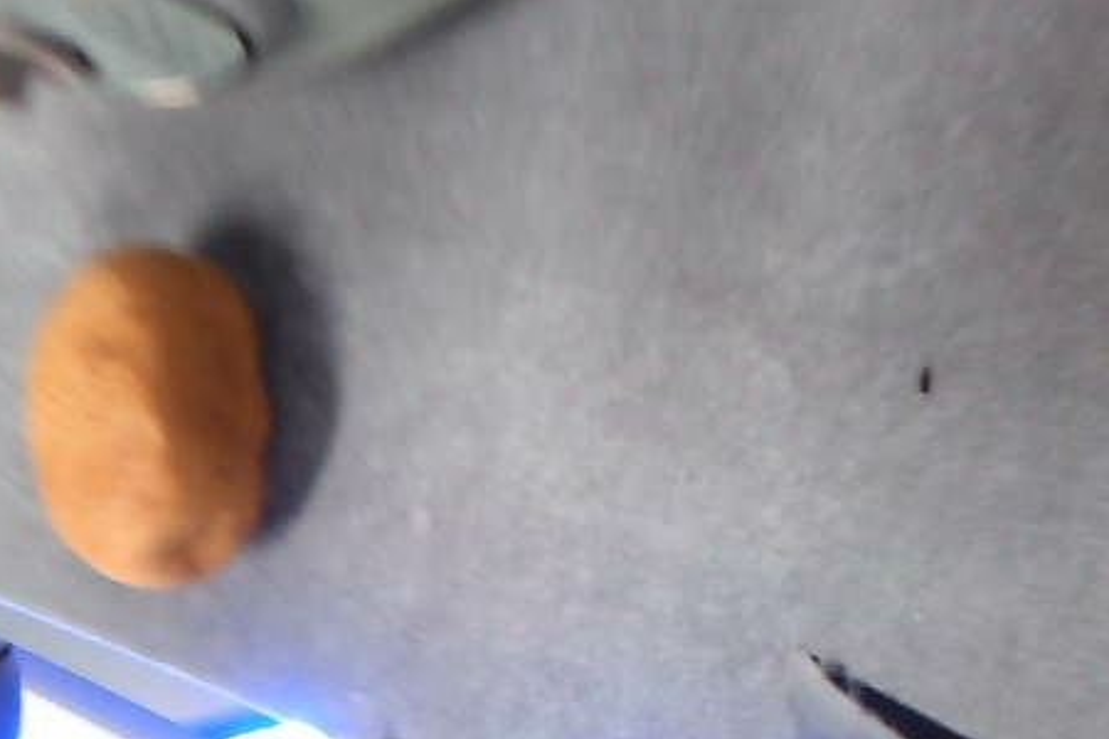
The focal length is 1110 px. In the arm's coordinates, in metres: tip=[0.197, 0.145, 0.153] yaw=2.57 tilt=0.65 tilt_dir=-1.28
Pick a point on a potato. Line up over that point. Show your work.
Potato: at (149, 415)
Going straight down, the gripper lands at: (425, 676)
Gap right in the picture ≈ -0.132 m
Gap up in the picture ≈ 0.041 m
Picture right, in the arm's axes = (cos(yaw), sin(yaw)) = (cos(2.57), sin(2.57)) = (-0.841, 0.541)
Picture up, in the arm's axes = (-sin(yaw), cos(yaw)) = (-0.541, -0.841)
Move = gap right × picture right + gap up × picture up = -0.132 × (-0.841, 0.541) + 0.041 × (-0.541, -0.841) = (0.089, -0.106) m
New position = tip + move = (0.197, 0.145) + (0.089, -0.106) = (0.286, 0.039) m
Distance to move = √(0.089² + (-0.106)²) = 0.138 m
Lined up before moving (within 0.02 m)? 0.138 ≥ 0.02, so no
